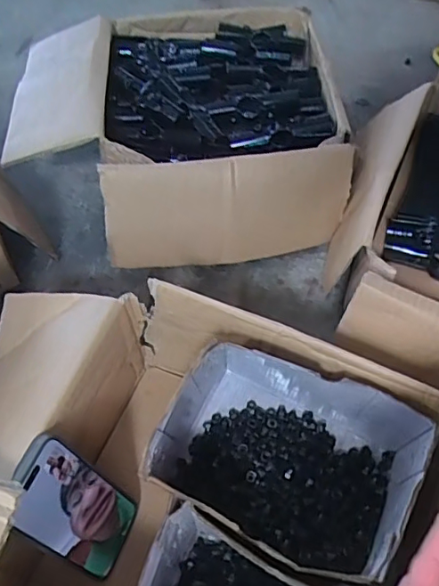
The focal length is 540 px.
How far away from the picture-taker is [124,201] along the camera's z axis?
25.11 inches

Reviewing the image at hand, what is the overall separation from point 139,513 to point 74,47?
24.79 inches

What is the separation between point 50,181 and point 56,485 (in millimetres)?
498

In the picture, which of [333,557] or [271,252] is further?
[271,252]

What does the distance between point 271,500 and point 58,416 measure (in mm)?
203

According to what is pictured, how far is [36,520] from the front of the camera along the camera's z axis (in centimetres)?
40.2

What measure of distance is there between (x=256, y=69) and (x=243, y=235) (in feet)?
0.884

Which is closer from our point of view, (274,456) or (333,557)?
(333,557)

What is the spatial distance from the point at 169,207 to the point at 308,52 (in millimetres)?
362

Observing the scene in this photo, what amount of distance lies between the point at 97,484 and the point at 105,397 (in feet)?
0.263

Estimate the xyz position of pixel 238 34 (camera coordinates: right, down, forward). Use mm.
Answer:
(29, -394, 824)

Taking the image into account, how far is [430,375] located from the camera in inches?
20.78

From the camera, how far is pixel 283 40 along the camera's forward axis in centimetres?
81.8

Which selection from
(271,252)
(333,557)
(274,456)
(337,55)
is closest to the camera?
(333,557)

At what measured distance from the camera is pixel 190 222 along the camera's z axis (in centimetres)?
66.3

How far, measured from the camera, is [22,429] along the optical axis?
43.3cm

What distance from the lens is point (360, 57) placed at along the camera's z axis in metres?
1.073

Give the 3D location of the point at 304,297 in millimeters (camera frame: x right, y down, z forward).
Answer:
(106, 6, 674)

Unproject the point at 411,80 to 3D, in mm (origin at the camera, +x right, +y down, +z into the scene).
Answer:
(340, -376, 952)

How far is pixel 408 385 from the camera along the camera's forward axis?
0.462 metres

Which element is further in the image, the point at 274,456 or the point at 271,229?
the point at 271,229

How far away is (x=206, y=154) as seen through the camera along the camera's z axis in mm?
669

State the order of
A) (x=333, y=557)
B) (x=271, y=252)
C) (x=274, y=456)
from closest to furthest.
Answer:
(x=333, y=557), (x=274, y=456), (x=271, y=252)
